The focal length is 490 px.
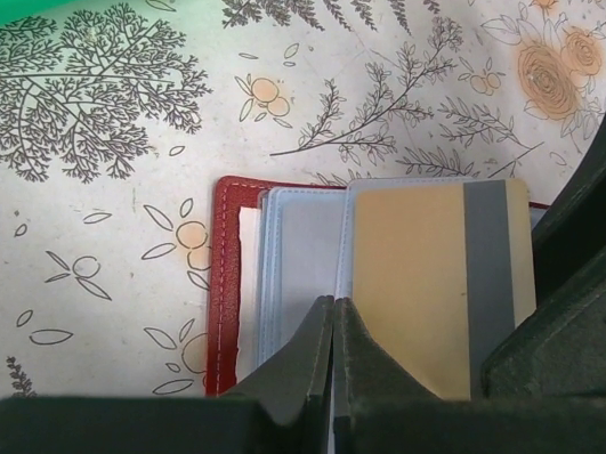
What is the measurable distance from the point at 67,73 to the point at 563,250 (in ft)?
0.528

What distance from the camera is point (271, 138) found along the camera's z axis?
178 millimetres

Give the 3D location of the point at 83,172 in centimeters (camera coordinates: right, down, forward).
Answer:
(-6.5, -1.6, 15.2)

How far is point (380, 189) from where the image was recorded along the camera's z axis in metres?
0.164

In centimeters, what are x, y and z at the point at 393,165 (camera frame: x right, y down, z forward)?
(3.6, -2.4, 19.4)

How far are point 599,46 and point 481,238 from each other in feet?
0.658

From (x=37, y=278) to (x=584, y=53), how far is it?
28.2cm

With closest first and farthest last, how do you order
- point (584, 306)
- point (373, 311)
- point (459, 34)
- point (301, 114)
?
point (584, 306) → point (373, 311) → point (301, 114) → point (459, 34)

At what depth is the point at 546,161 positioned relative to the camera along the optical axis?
0.746 feet

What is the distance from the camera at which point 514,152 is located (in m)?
0.221

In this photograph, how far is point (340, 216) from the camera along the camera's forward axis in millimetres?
166

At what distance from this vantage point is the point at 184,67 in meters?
0.173

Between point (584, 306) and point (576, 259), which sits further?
point (576, 259)

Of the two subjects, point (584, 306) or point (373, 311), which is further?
point (373, 311)

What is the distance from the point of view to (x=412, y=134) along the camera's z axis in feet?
0.661

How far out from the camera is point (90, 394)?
0.448 ft

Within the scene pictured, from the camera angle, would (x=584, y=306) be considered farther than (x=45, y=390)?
No

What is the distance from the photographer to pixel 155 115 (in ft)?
0.540

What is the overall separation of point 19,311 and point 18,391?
21 mm

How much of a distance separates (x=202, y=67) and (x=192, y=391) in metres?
0.108

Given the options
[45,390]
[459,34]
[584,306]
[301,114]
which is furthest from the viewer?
[459,34]

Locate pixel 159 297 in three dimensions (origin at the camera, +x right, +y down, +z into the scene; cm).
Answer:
(-4.3, 2.1, 15.0)

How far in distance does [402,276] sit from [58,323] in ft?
0.327
